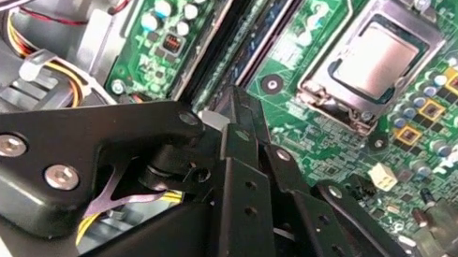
Input: Does the processor socket at <358, 76> stretch wider than 6 in? Write 1 for yes and 0 for no.
Output: 0
Input: Camera distance of the green motherboard at <184, 8> in inches?
Output: 6.9
Input: From where this photo was taken, how far away is the processor socket at <358, 76> in inches?
Output: 7.6
Input: For the log: distance between the green motherboard at <184, 8> and the processor socket at <358, 76> in inches?
Output: 3.8
